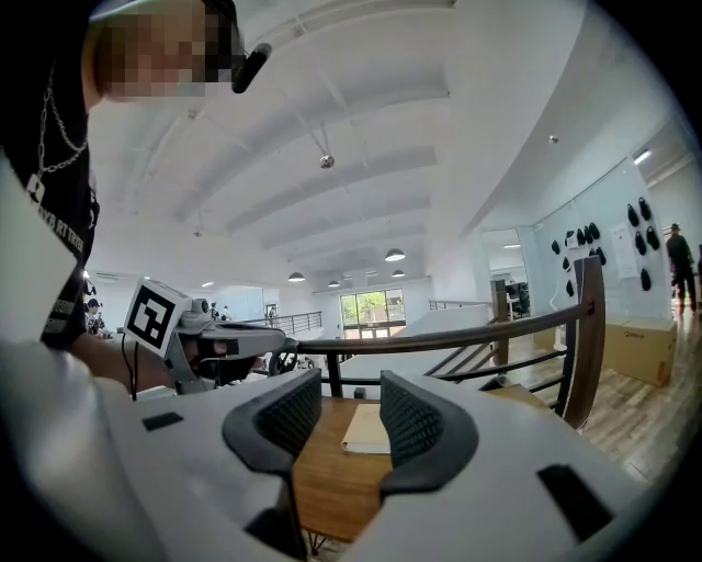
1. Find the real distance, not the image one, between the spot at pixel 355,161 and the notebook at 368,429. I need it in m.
Approximately 3.44 meters.
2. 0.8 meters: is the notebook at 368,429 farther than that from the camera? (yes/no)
No.
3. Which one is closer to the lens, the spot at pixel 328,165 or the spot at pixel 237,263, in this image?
The spot at pixel 328,165.
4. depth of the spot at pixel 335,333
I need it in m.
Approximately 5.79 meters.
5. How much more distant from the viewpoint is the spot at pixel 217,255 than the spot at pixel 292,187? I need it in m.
Approximately 1.24 meters.
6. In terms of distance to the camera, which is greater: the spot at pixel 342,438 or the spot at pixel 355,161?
The spot at pixel 355,161.
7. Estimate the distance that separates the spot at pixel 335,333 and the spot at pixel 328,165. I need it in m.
Approximately 5.18 meters.
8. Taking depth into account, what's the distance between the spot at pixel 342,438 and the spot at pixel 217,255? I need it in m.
Approximately 5.73 meters.
